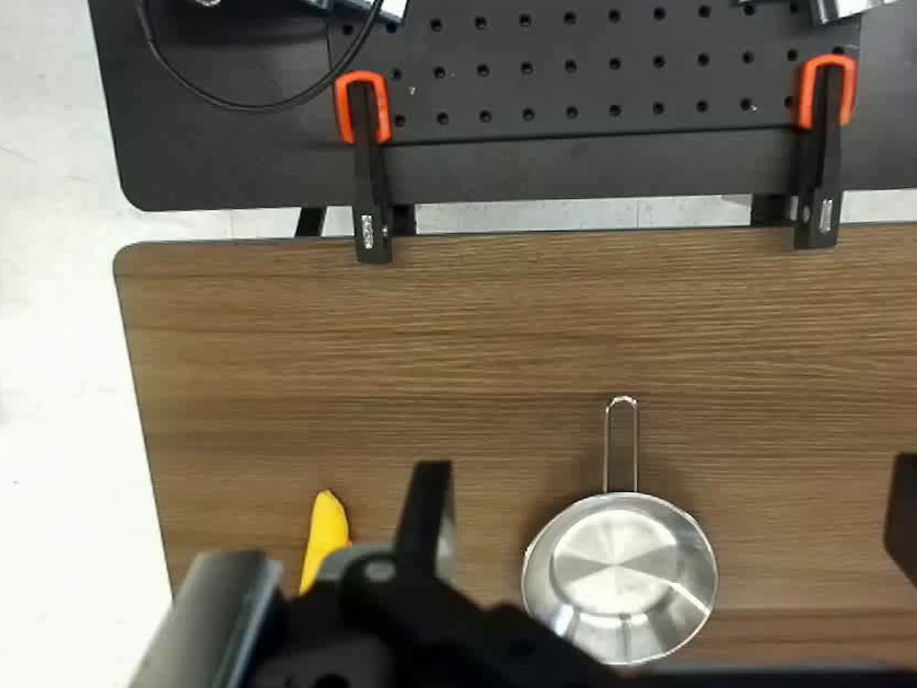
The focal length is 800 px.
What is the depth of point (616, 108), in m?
0.469
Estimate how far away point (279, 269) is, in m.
0.517
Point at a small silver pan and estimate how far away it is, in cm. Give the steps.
Position in the image: (620, 559)
Edge pixels: (572, 505), (717, 584)
Size in pixels = sqrt((717 - 572)^2 + (584 - 505)^2) = 165 px
Real size ≈ 11.6 cm
Distance from the camera = focal length * real size / size in pixels = 800 * 11.6 / 165 = 56.2 cm
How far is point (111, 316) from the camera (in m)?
1.253
